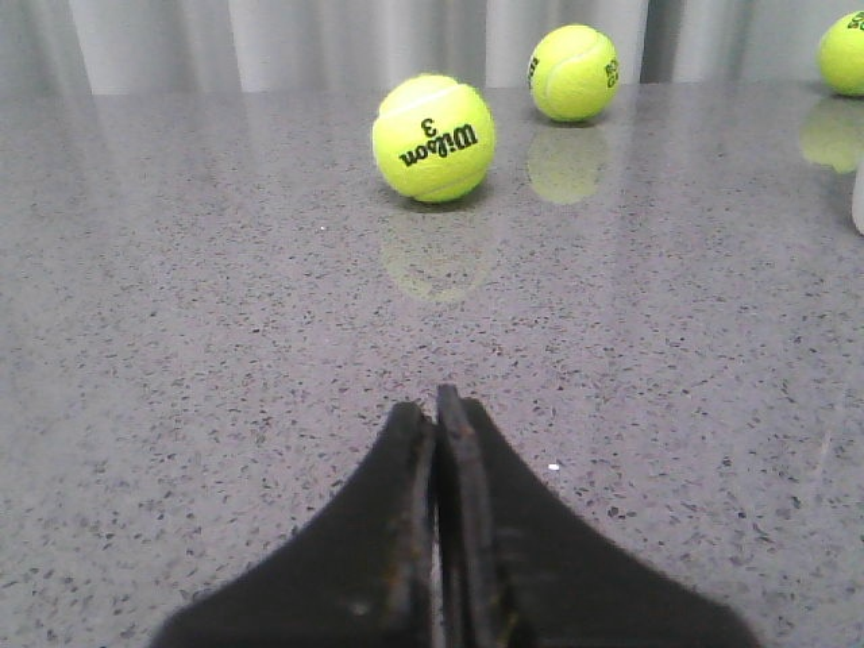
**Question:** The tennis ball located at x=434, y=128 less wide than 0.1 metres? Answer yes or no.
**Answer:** Yes

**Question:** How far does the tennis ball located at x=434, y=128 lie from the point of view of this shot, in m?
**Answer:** 0.343 metres

